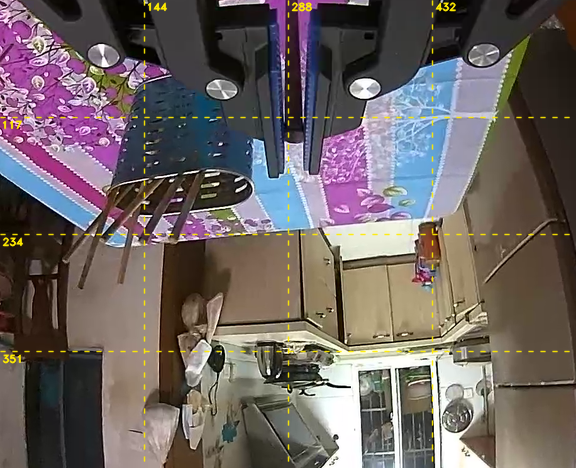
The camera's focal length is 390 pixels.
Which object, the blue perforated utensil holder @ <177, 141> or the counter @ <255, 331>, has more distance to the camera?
counter
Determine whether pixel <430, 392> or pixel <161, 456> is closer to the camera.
pixel <161, 456>
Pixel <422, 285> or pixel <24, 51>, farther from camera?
pixel <422, 285>
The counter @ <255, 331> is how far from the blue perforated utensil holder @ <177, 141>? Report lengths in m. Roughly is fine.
1.5
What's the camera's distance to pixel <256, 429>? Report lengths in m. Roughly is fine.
2.2
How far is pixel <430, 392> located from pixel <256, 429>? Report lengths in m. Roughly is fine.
1.8
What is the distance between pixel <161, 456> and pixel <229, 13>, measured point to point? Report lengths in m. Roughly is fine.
1.7
